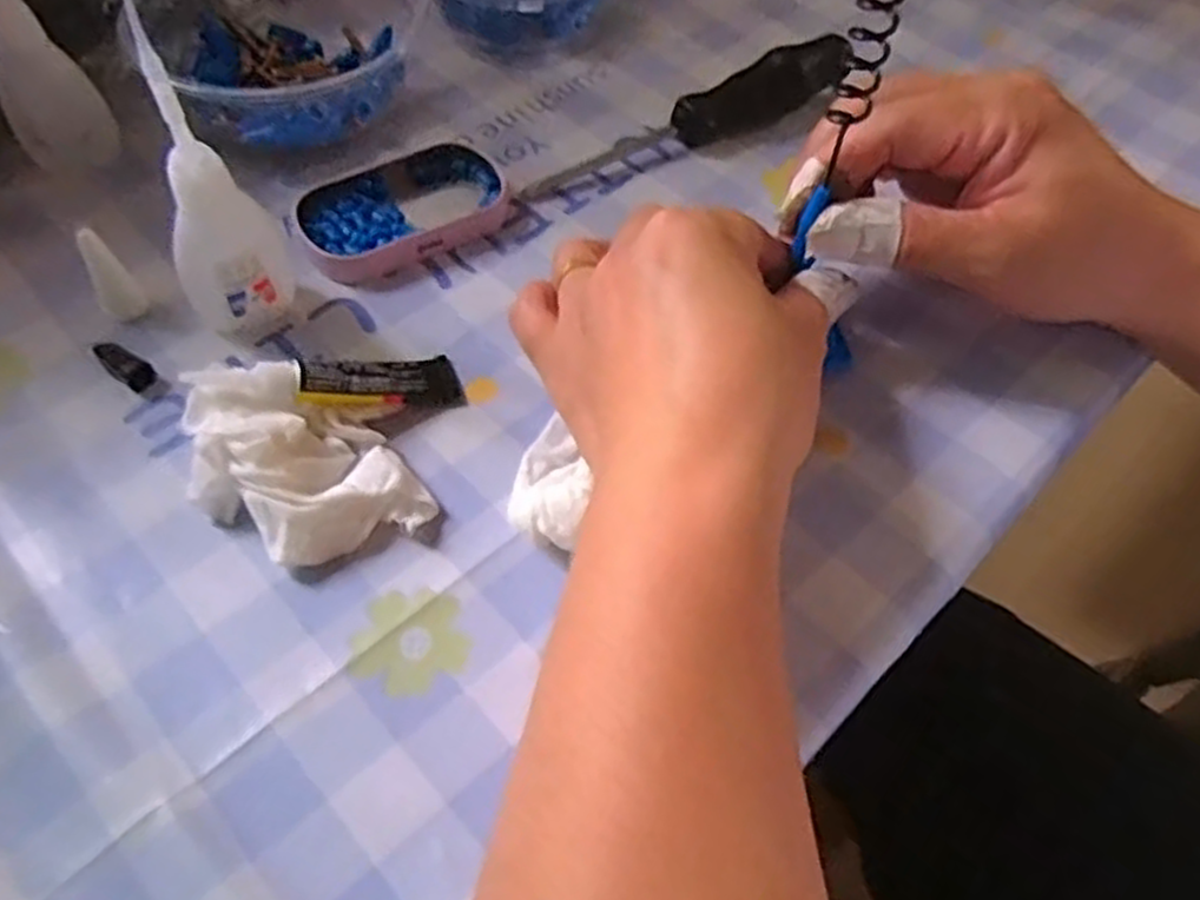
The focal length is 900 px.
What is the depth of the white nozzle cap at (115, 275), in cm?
30.5
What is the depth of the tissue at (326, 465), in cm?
27.1
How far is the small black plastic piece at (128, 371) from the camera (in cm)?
30.1
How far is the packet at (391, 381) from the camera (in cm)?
29.3
